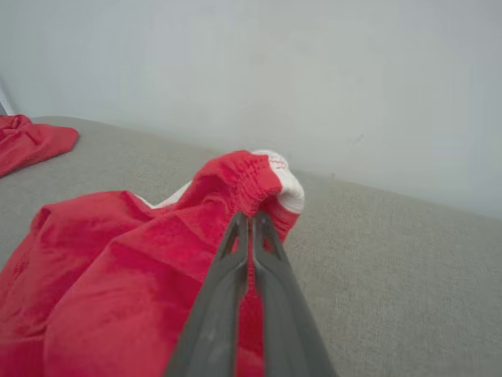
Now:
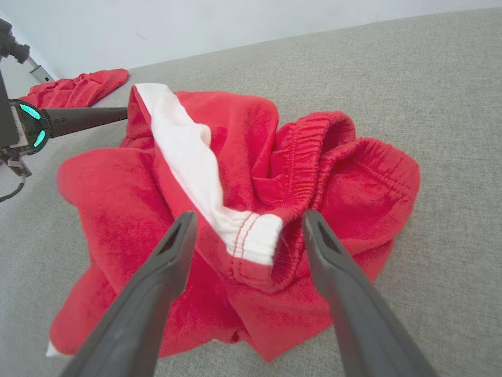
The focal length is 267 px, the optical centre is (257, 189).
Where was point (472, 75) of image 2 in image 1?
[454, 338]
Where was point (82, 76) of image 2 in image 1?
[18, 121]
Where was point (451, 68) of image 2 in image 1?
[433, 316]
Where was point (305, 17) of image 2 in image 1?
[285, 135]
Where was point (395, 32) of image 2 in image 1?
[376, 222]
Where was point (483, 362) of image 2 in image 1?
out of view
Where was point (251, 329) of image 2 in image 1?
out of view
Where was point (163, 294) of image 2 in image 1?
on the gripper
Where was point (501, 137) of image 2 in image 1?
out of view
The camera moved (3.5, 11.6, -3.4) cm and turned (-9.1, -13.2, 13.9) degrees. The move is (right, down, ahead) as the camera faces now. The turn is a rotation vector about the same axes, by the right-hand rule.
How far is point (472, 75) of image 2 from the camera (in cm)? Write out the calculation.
In image 1: (454, 338)
Lens distortion: too large to triangulate
Estimated depth: about 18.2 cm
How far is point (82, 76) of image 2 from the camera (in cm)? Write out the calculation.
In image 1: (18, 121)
Lens distortion: too large to triangulate
Estimated depth: about 45.0 cm
